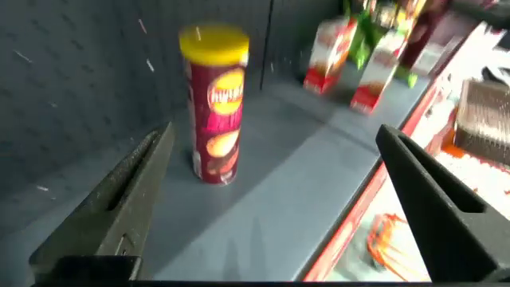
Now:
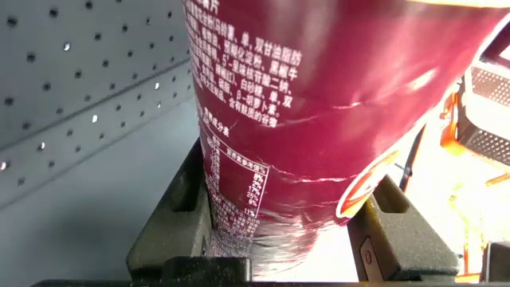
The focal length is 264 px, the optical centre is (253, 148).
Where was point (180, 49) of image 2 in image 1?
hidden
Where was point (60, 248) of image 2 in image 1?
[162, 182]
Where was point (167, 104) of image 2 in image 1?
hidden
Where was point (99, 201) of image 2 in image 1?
[179, 162]
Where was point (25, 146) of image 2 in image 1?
[145, 131]
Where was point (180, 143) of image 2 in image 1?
hidden
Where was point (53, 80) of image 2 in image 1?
[162, 97]
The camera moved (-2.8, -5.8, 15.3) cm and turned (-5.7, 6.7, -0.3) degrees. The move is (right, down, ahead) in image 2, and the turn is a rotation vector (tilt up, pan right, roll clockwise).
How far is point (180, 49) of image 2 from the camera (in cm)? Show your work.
Match in image 1: hidden, so can't triangulate
Depth: about 25.5 cm
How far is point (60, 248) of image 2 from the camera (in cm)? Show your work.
Match in image 1: (162, 182)
Lens distortion: small
Corrected for the turn = (162, 182) rotated by (5.7, -6.7, 0.3) degrees = (127, 156)
Shift in y = 156 - 248 = -92 px
Pixels from centre = 156 - 148 = 8 px
Depth = (focal length * move down - pixels from centre * move ahead) / shift = (264 * (-5.8) - 8 * 15.3) / (-92) = (-1531.2 - 122.4) / (-92) = -1653.6 / (-92) = 18.0 cm
